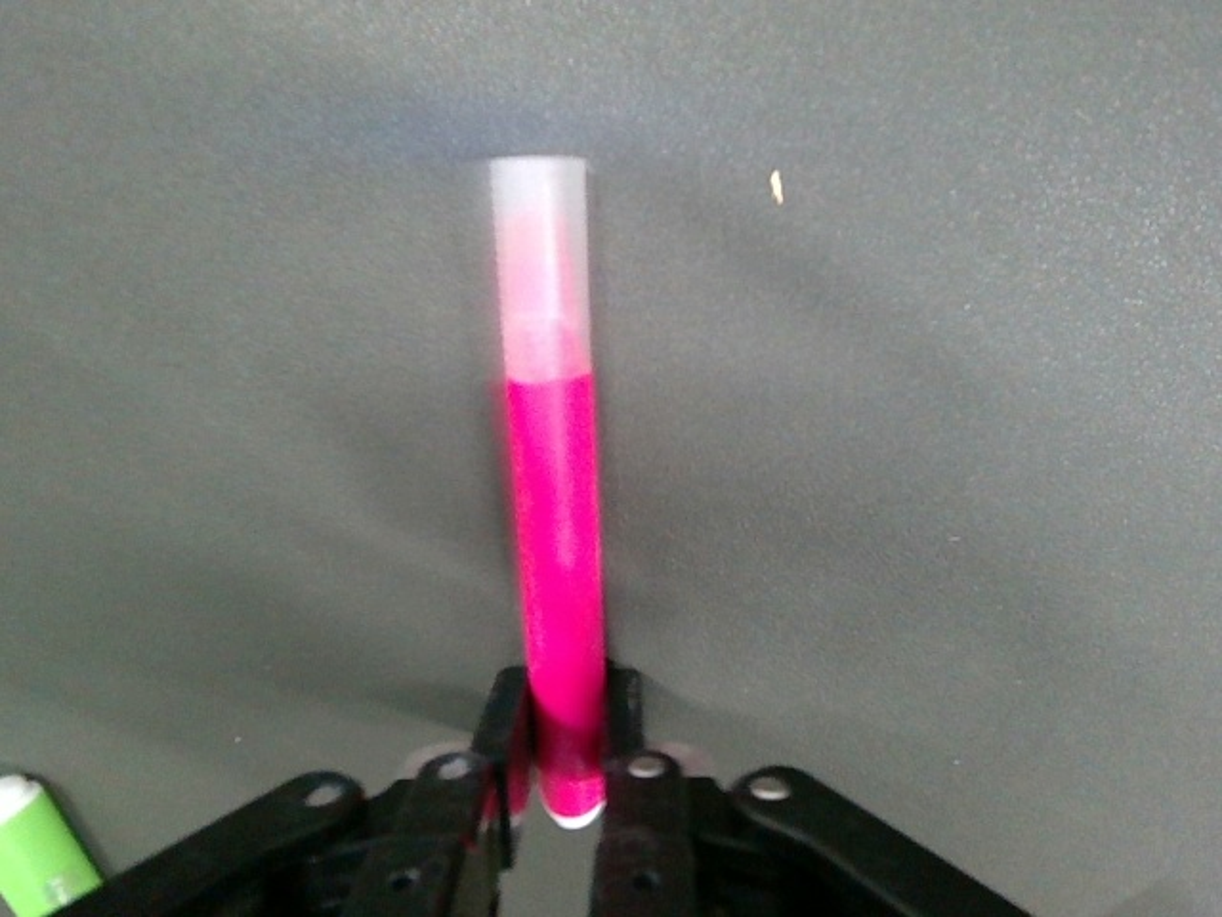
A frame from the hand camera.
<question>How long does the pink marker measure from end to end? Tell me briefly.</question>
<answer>Approximately 13.2 centimeters.</answer>
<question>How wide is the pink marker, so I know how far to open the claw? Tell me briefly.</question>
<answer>1.7 centimeters, roughly.</answer>
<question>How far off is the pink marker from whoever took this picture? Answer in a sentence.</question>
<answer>Its depth is about 13.6 centimeters.</answer>
